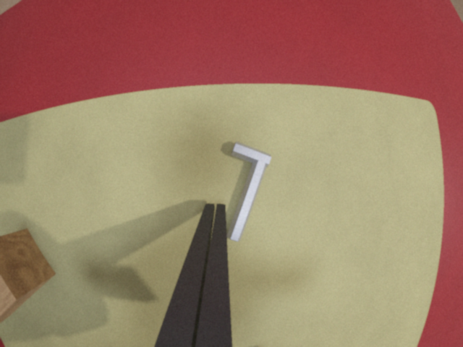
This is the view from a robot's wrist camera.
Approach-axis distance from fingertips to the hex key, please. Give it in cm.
0.8cm
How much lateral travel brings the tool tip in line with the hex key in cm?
right 1.6cm
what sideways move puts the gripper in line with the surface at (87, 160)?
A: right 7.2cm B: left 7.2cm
B: left 7.2cm
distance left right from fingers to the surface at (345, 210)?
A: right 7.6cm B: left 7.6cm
A: right 7.6cm
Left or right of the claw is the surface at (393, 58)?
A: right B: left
A: right
